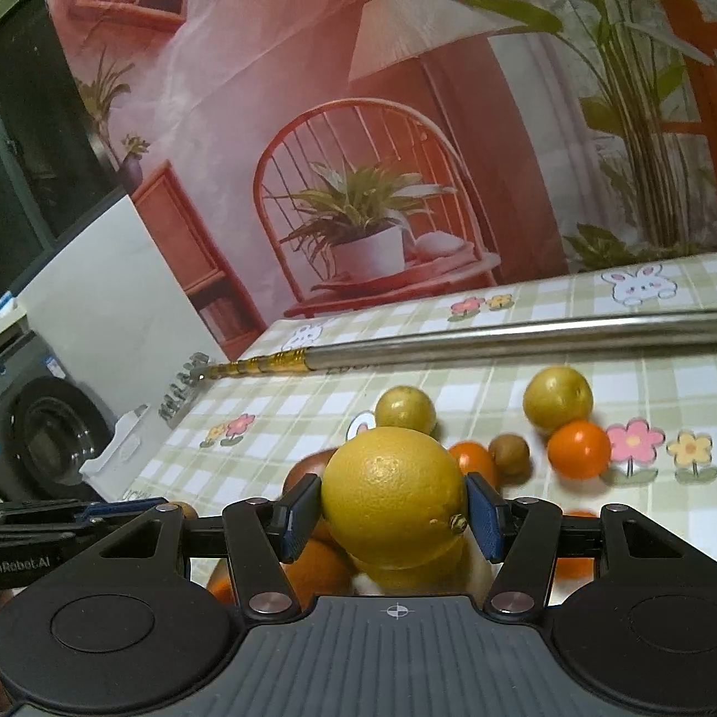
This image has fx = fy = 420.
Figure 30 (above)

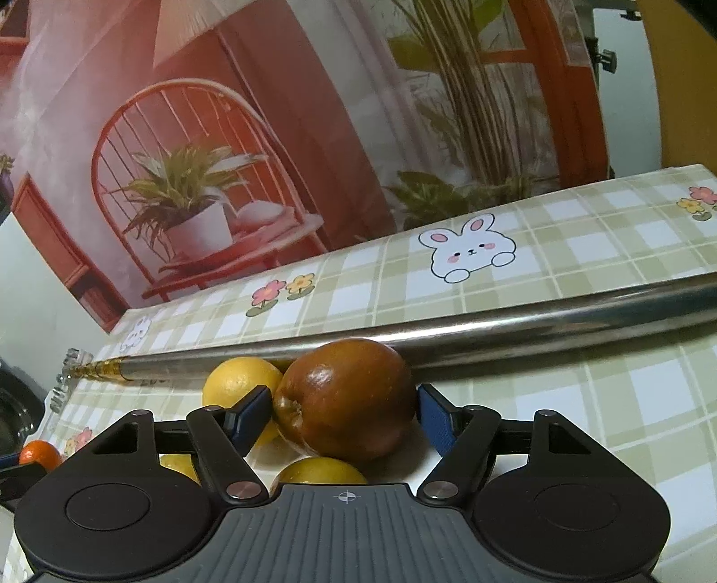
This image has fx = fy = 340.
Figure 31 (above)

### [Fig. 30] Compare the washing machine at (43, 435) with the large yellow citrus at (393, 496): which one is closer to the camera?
the large yellow citrus

